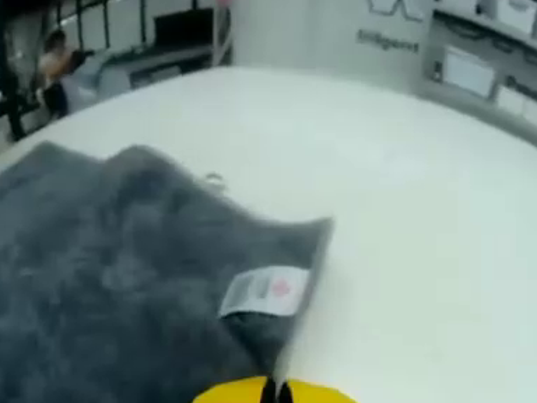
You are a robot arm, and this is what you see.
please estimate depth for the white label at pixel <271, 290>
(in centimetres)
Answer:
Roughly 13.5 cm from the viewpoint.
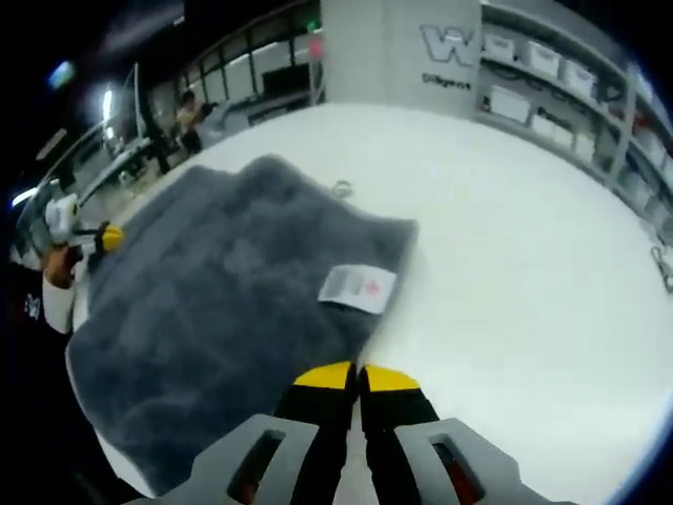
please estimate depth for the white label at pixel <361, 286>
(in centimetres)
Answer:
Roughly 14.6 cm from the viewpoint.
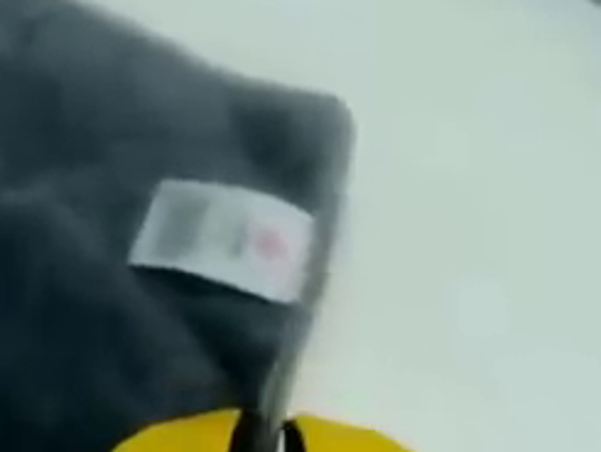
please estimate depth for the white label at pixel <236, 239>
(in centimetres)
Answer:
Roughly 15.1 cm from the viewpoint.
